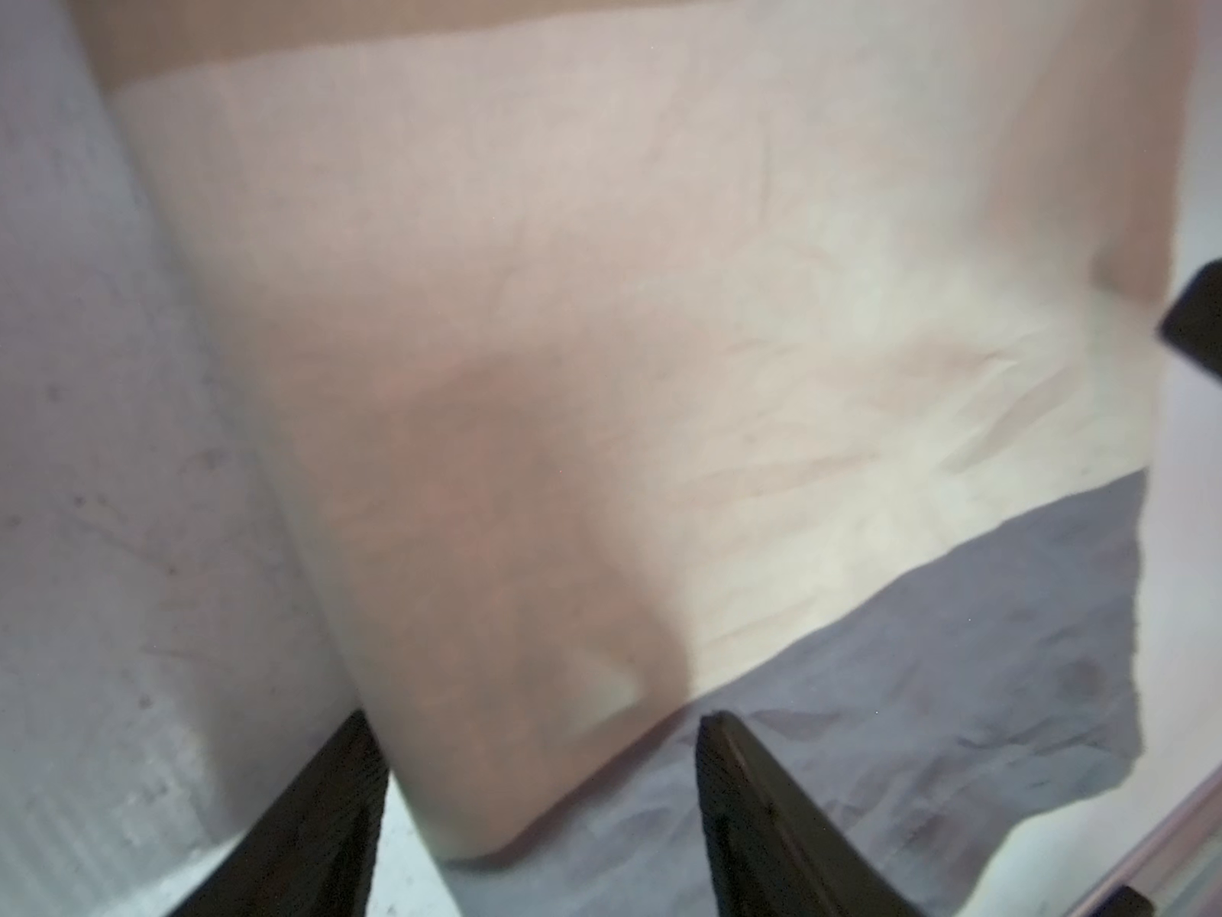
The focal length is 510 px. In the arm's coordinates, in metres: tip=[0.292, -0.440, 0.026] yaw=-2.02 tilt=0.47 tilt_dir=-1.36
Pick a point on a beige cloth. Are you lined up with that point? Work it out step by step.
Beige cloth: pixel (683, 300)
Where the gripper would land: (518, 701)
Gap right in the picture ≈ 0.021 m
Gap up in the picture ≈ 0.074 m
Picture right, in the arm's axes = (cos(yaw), sin(yaw)) = (cos(-2.02), sin(-2.02)) = (-0.434, -0.901)
Picture up, in the arm's axes = (-sin(yaw), cos(yaw)) = (0.901, -0.434)
Move = gap right · picture right + gap up · picture up = 0.021 · (-0.434, -0.901) + 0.074 · (0.901, -0.434) = (0.058, -0.051) m
Target = tip + move = (0.292, -0.440) + (0.058, -0.051) = (0.350, -0.491) m
Distance to move = √(0.058² + (-0.051)²) = 0.077 m
Lined up (within 0.02 m)? 0.077 ≥ 0.02, so no
